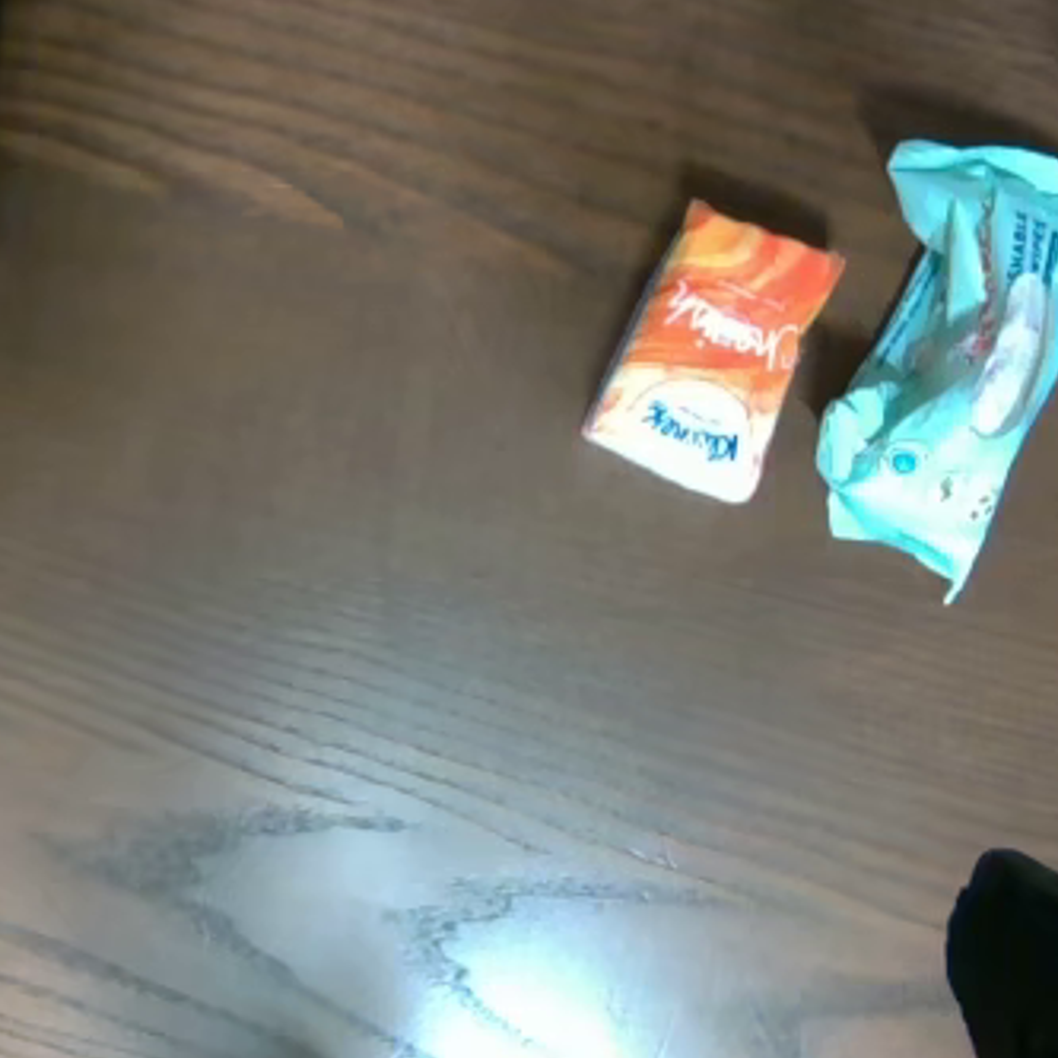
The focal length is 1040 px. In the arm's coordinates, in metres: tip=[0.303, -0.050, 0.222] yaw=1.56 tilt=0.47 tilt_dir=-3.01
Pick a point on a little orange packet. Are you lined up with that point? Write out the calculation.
Little orange packet: at (687, 408)
Spot straight below the gripper: (501, 654)
Offset right in the picture ≈ 0.052 m
Offset up in the picture ≈ 0.073 m
Picture right, in the arm's axes = (cos(yaw), sin(yaw)) = (cos(1.56), sin(1.56)) = (0.011, 1.000)
Picture up, in the arm's axes = (-sin(yaw), cos(yaw)) = (-1.000, 0.011)
Move = offset right × picture right + offset up × picture up = 0.052 × (0.011, 1.000) + 0.073 × (-1.000, 0.011) = (-0.072, 0.053) m
Target = tip + move = (0.303, -0.050) + (-0.072, 0.053) = (0.231, 0.003) m
Length of the move = √((-0.072)² + 0.053²) = 0.089 m
Lined up (within 0.02 m)? 0.089 ≥ 0.02, so no
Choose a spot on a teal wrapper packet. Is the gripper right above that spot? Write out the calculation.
Teal wrapper packet: at (1027, 227)
Spot straight below the gripper: (501, 654)
Offset right in the picture ≈ 0.140 m
Offset up in the picture ≈ 0.120 m
Picture right, in the arm's axes = (cos(yaw), sin(yaw)) = (cos(1.56), sin(1.56)) = (0.011, 1.000)
Picture up, in the arm's axes = (-sin(yaw), cos(yaw)) = (-1.000, 0.011)
Move = offset right × picture right + offset up × picture up = 0.140 × (0.011, 1.000) + 0.120 × (-1.000, 0.011) = (-0.118, 0.141) m
Target = tip + move = (0.303, -0.050) + (-0.118, 0.141) = (0.185, 0.091) m
Length of the move = √((-0.118)² + 0.141²) = 0.184 m
Lined up (within 0.02 m)? 0.184 ≥ 0.02, so no
